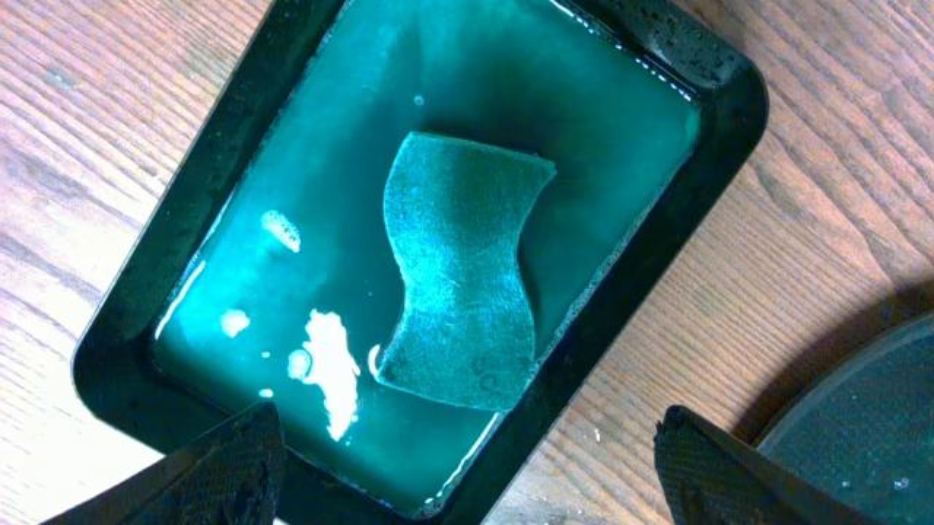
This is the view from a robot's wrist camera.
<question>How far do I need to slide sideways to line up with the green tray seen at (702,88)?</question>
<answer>right by 4.2 in</answer>
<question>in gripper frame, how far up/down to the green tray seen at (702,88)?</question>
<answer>up by 1.9 in</answer>
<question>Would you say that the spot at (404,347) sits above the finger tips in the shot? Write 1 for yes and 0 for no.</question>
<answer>1</answer>
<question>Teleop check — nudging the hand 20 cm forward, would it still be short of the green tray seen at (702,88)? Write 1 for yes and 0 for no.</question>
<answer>0</answer>
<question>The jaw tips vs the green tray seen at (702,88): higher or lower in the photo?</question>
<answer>lower</answer>
